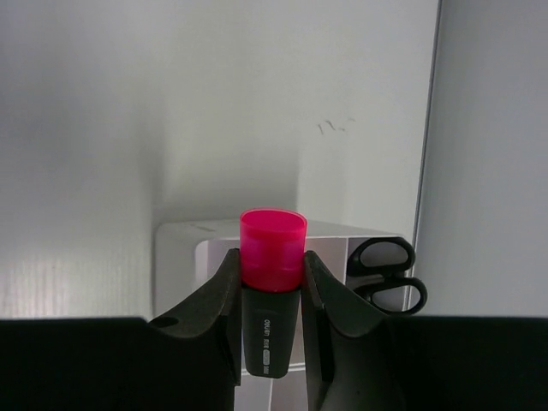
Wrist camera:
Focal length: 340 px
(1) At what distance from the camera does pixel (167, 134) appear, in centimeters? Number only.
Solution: 26.4
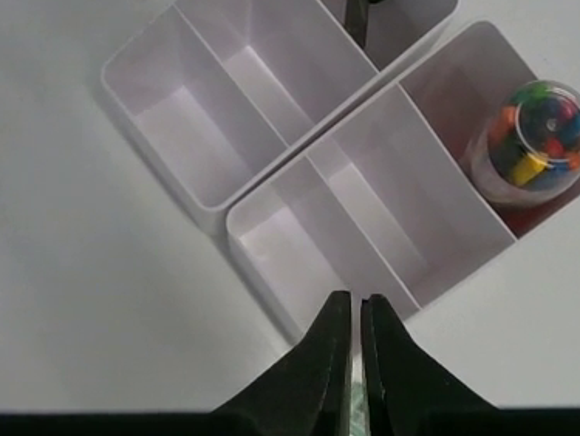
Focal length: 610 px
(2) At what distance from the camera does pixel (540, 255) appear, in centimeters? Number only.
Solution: 38.9
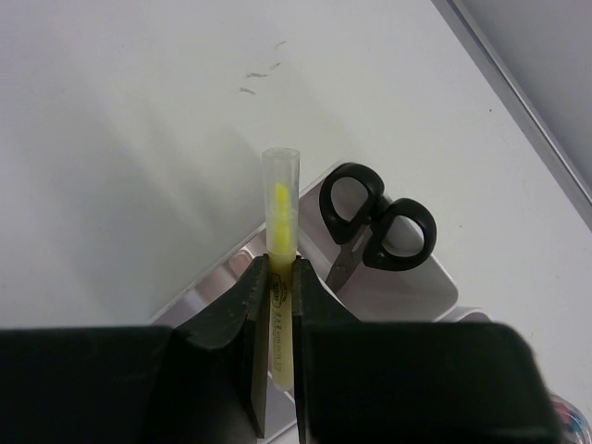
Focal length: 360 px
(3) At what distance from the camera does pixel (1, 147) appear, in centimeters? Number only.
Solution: 25.0
